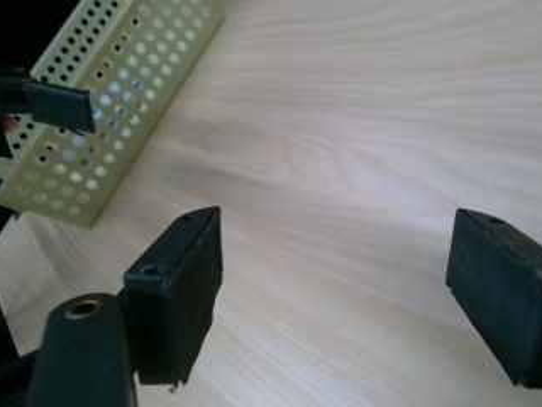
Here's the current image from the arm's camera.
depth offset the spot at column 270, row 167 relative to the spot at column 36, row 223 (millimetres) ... -239
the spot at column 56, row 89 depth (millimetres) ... 219
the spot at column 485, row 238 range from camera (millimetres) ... 76
